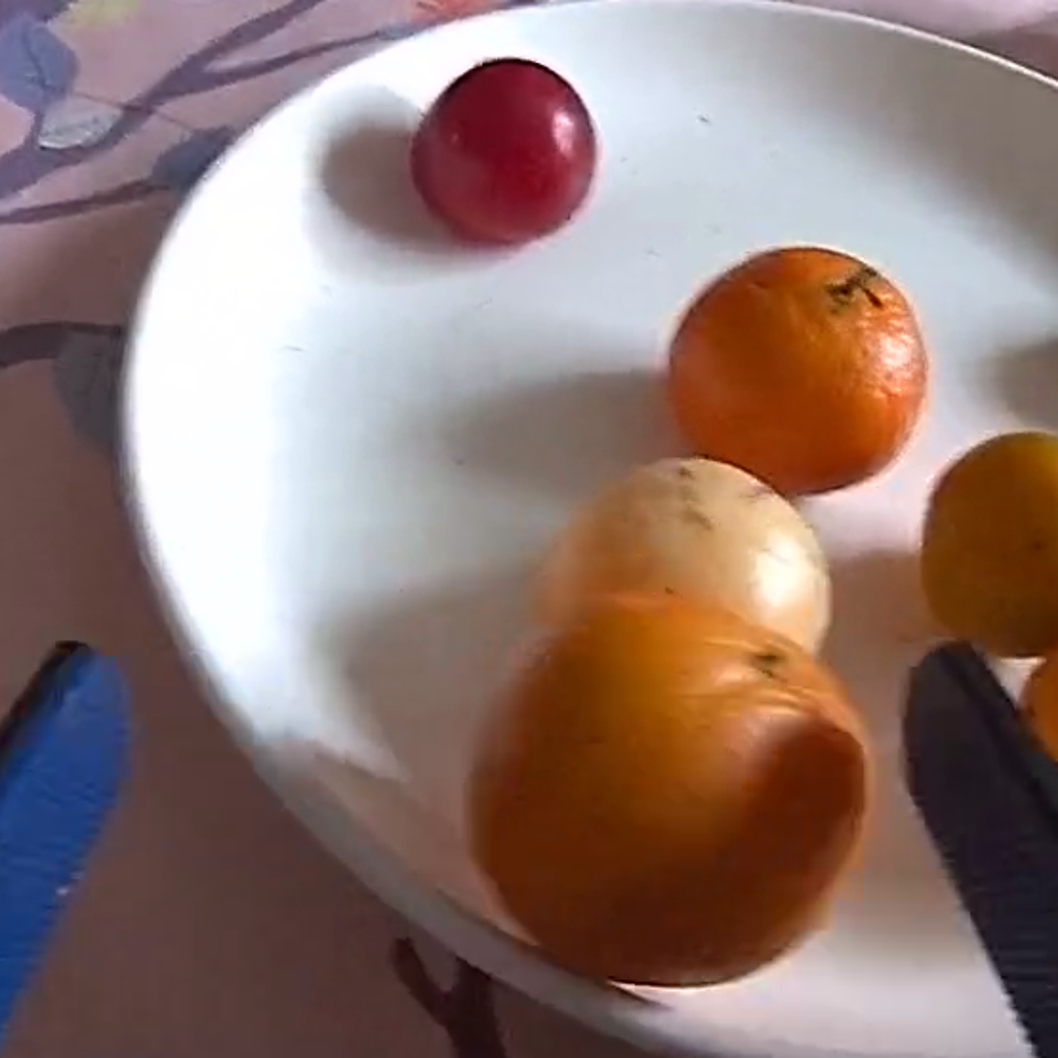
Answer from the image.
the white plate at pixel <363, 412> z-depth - 21 cm.
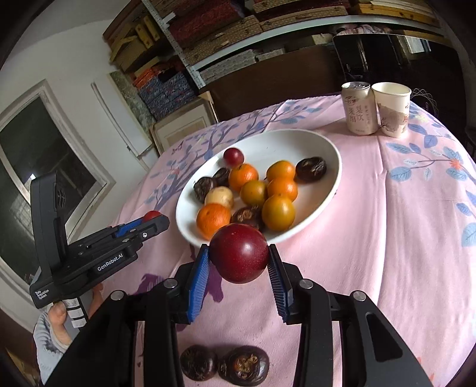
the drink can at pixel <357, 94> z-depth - 21 cm.
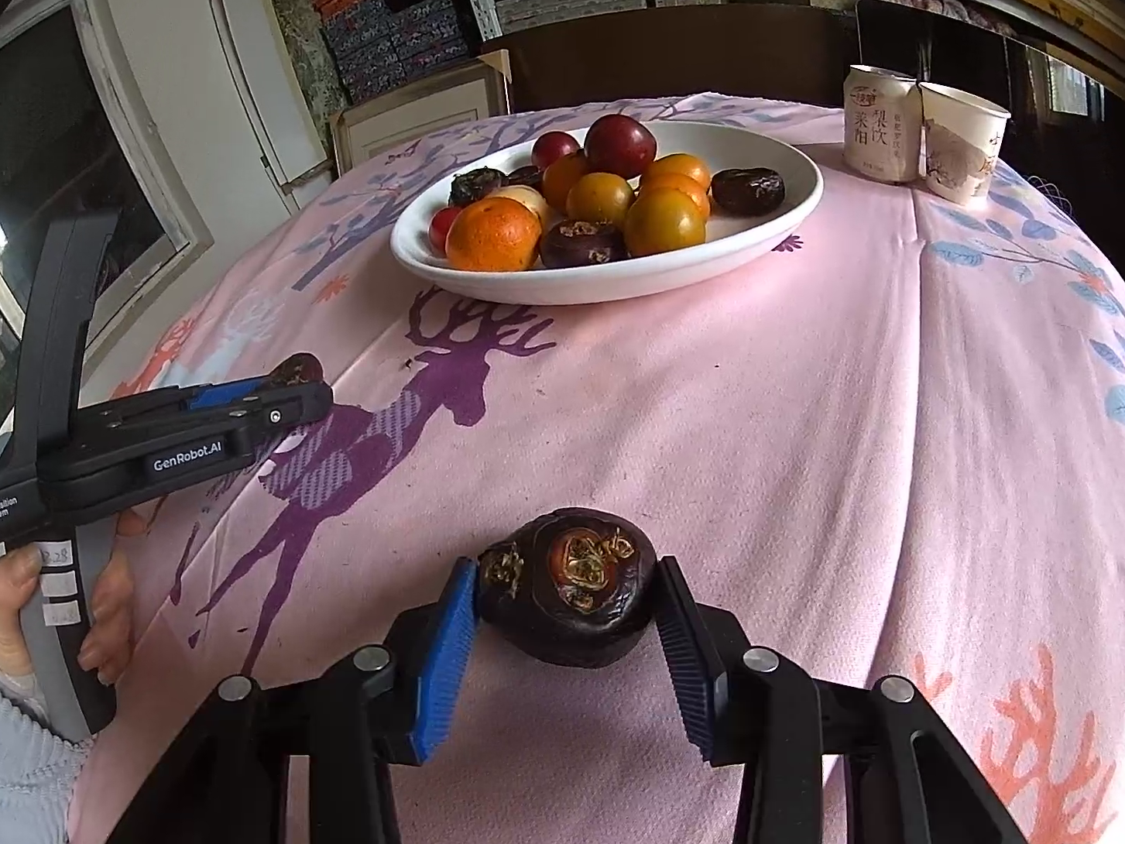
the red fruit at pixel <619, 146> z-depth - 21 cm.
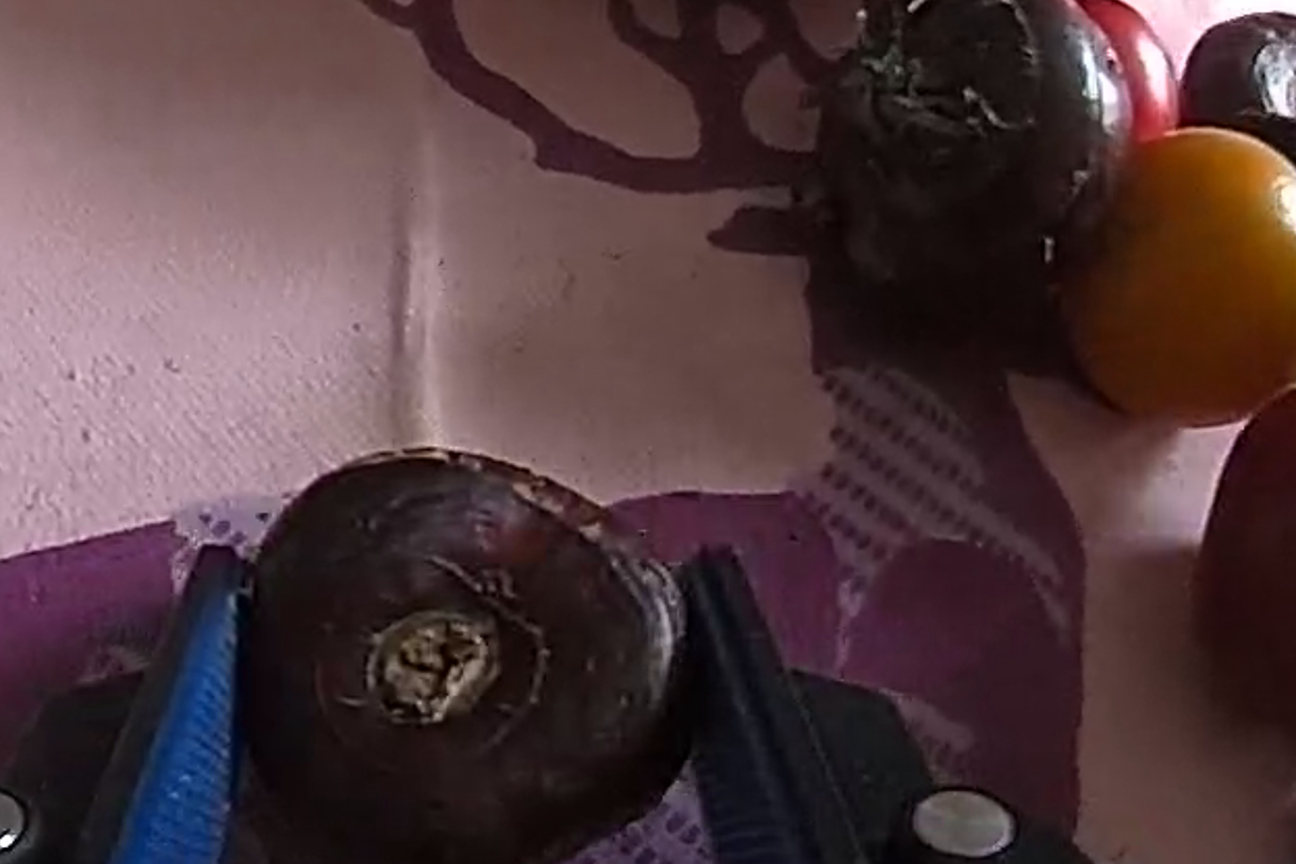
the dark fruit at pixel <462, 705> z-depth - 10 cm.
